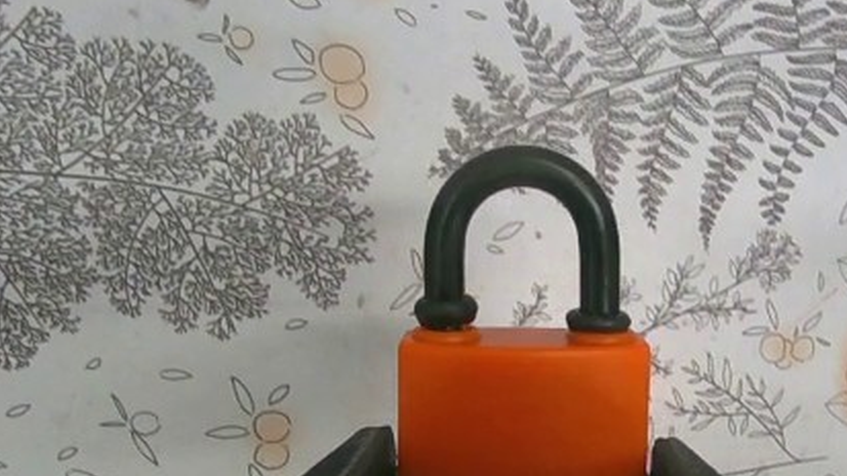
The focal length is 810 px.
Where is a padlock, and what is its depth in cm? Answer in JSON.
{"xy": [526, 421], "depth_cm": 12.9}
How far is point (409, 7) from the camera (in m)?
0.204
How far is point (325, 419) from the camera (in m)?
0.219
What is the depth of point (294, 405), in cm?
21.6
